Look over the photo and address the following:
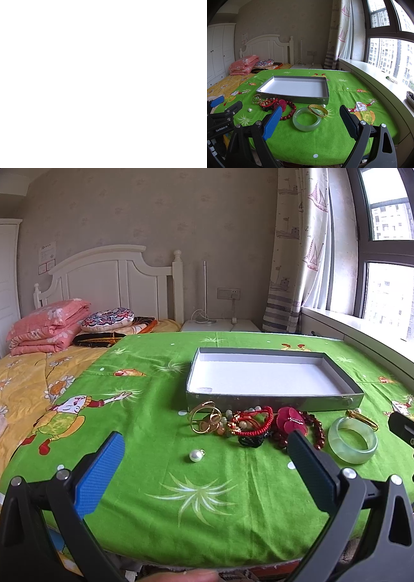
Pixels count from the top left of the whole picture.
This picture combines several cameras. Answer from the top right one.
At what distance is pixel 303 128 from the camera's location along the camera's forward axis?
17.5 cm

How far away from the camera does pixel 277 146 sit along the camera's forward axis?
0.13 metres

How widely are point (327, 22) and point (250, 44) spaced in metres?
1.76

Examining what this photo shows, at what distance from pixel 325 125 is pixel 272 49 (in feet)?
5.51

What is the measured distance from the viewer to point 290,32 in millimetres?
1255

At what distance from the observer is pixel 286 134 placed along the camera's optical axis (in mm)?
167

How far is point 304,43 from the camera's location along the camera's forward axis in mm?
1354

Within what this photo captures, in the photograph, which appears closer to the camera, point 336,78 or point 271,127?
point 271,127

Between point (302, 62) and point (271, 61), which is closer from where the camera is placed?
point (271, 61)

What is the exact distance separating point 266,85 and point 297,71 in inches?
11.33

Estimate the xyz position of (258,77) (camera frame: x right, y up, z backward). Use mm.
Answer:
(-374, 53, -482)

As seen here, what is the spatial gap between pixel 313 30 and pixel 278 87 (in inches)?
53.36

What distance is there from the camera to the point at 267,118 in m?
0.08

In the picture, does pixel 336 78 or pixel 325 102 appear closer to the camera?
pixel 325 102

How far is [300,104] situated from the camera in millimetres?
270

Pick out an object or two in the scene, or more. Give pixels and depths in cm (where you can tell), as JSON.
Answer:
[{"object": "window ledge", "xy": [381, 83]}, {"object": "pale green jade bangle", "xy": [306, 121]}, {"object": "gold bangle", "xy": [317, 110]}, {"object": "grey tray", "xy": [287, 94]}, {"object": "small pearl", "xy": [323, 105], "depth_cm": 25.2}, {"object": "red cord bracelet", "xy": [268, 103]}]

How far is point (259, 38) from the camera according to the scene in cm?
125.3

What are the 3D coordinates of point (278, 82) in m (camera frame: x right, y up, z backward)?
(-0.180, 0.018, -0.416)
